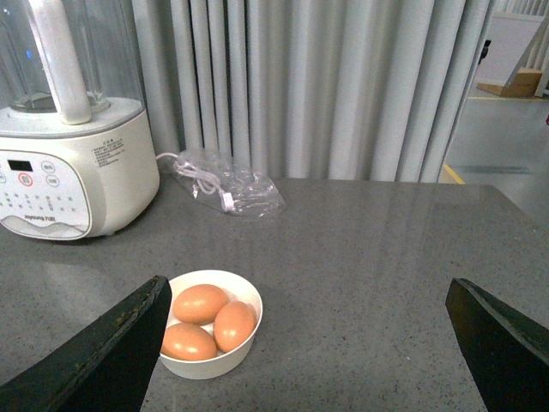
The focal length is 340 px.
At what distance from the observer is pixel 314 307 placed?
40.5cm

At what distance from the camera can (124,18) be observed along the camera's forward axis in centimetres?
56.4

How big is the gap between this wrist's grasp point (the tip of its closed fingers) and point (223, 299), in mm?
286

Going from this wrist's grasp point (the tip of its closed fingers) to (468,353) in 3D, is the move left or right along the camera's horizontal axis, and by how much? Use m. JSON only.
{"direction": "right", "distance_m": 0.044}

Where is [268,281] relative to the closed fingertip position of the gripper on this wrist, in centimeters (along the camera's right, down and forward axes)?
(-1.6, 7.1, 34.3)

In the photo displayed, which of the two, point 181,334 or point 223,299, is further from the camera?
point 223,299

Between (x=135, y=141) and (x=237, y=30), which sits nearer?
(x=135, y=141)

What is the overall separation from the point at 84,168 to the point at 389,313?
1.368ft

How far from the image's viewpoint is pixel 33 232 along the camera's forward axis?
477 mm

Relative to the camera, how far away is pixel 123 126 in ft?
1.561

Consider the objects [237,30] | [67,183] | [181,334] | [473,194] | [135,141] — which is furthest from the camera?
[473,194]

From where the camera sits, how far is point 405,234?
549 mm

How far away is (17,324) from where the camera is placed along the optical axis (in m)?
0.377

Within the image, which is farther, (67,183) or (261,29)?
(261,29)

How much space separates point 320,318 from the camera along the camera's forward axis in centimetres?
39.0

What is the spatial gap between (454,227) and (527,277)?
0.438 feet

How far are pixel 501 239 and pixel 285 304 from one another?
1.243 feet

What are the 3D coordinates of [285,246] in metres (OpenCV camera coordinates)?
(0.015, 0.055, 0.514)

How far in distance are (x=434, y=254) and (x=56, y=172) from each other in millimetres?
529

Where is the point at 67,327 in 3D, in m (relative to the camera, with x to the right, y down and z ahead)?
(-0.230, 0.130, 0.375)

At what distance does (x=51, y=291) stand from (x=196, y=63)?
1.459 feet

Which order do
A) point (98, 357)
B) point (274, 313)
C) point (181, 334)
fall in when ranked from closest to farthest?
point (98, 357)
point (181, 334)
point (274, 313)

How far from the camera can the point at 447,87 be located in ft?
2.055

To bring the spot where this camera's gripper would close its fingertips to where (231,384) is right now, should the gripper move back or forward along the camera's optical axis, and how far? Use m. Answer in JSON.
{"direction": "forward", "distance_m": 0.218}

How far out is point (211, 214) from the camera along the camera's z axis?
595mm

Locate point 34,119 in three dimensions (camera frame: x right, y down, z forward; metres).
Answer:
(-0.319, -0.120, 0.449)

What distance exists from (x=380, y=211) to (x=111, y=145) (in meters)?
0.447
